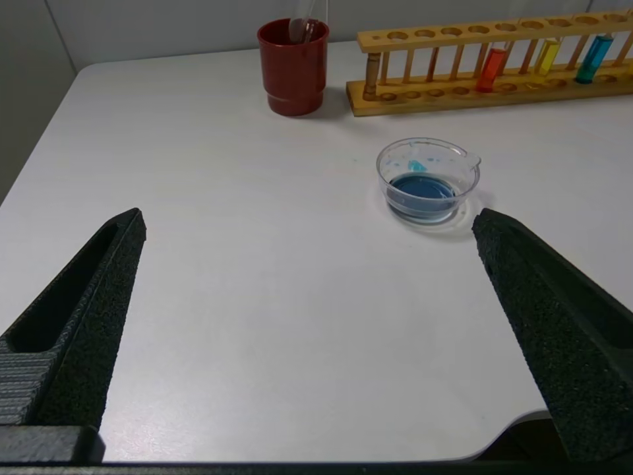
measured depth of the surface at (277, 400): 28.3 centimetres.
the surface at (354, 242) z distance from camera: 38.0 centimetres.
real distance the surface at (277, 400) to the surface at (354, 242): 15.4 centimetres.
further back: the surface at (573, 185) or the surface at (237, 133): The surface at (237, 133).
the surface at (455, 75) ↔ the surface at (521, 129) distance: 10.8 centimetres.
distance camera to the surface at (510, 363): 30.3 centimetres.
